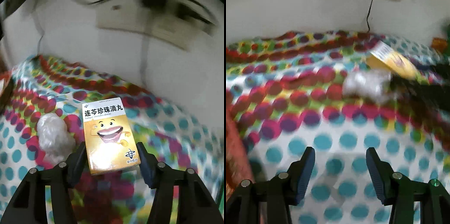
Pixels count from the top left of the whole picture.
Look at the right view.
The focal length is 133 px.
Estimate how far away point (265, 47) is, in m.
0.232
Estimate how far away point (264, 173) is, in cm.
14.3
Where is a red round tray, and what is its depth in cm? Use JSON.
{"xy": [233, 133], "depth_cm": 12.1}
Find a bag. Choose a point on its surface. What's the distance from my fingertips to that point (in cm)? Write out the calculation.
Where the fingertips would meet: pixel (339, 148), depth ~ 13.1 cm
Bag: pixel (364, 85), depth ~ 18.4 cm
Ahead = object depth - fingertip depth = 18.4 - 13.1 = 5.3 cm
Right of the fingertips ~ 3.5 cm
Down from the fingertips ~ -7.5 cm
Distance = sqrt(ahead**2 + right**2 + down**2) = sqrt(5.3**2 + 3.5**2 + (-7.5)**2) = 9.8 cm
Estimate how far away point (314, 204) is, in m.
0.137
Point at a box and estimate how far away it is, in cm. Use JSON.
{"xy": [392, 62], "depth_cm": 20.5}
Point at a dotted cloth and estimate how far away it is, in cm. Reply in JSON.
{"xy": [342, 138], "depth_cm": 17.8}
